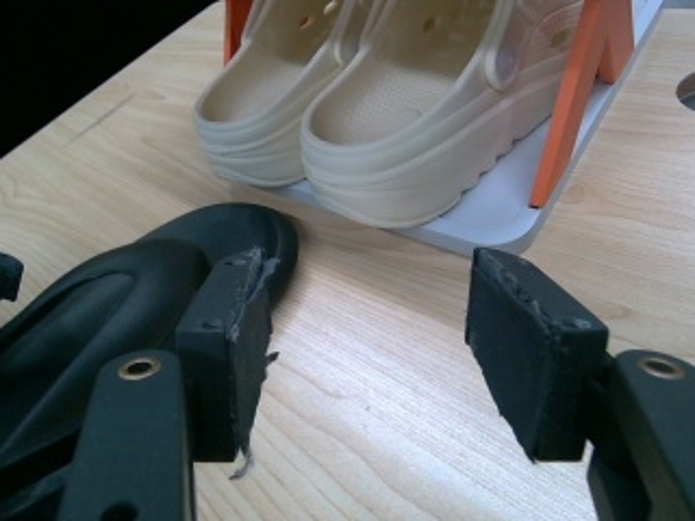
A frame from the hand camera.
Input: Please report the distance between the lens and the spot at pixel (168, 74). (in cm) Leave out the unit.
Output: 48.6
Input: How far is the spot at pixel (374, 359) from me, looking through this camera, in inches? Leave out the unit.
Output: 8.6
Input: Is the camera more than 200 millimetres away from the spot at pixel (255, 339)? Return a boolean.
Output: false
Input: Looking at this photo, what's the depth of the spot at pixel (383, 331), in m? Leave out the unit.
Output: 0.227
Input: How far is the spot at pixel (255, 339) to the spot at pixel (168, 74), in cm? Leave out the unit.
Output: 48.2
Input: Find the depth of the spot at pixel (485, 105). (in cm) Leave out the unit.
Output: 23.3
